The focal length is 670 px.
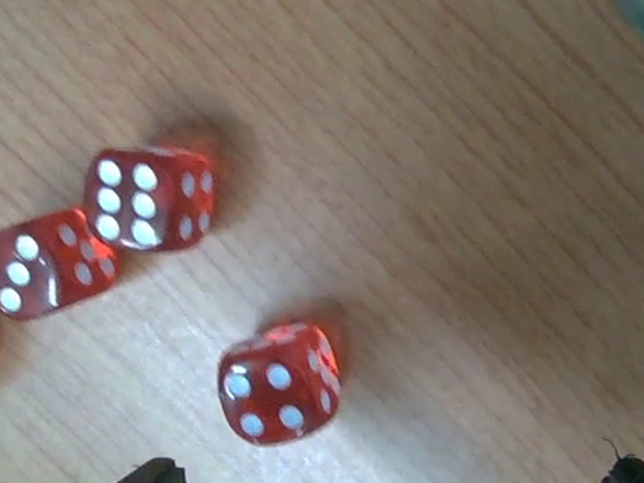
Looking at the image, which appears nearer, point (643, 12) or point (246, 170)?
point (643, 12)

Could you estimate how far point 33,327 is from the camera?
132 millimetres

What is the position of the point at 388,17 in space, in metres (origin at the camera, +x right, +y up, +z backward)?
(0.011, 0.035, -0.105)

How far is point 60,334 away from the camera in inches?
5.14

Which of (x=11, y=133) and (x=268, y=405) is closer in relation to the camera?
(x=268, y=405)

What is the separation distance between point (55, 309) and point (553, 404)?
0.084 meters

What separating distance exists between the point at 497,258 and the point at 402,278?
0.016m

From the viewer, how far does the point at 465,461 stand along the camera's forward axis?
0.114 metres

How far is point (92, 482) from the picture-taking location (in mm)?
134

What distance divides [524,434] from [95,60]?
9.8cm

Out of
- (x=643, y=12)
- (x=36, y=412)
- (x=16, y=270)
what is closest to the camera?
(x=643, y=12)

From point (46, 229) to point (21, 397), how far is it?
0.043 meters

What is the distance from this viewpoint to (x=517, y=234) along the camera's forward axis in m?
0.105

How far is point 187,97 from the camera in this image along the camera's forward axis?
0.381ft

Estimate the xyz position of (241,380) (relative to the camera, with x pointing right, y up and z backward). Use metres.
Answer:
(-0.012, -0.022, -0.104)

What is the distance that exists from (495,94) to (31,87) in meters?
0.081

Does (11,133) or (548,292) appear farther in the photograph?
(11,133)

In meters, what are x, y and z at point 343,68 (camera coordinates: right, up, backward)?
(0.004, 0.028, -0.108)

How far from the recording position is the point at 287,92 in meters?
0.112

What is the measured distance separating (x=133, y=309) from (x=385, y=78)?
0.062m

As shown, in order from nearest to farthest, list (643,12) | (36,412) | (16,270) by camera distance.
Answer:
(643,12) < (16,270) < (36,412)

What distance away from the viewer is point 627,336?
0.339ft

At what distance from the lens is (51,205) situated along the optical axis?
126 mm
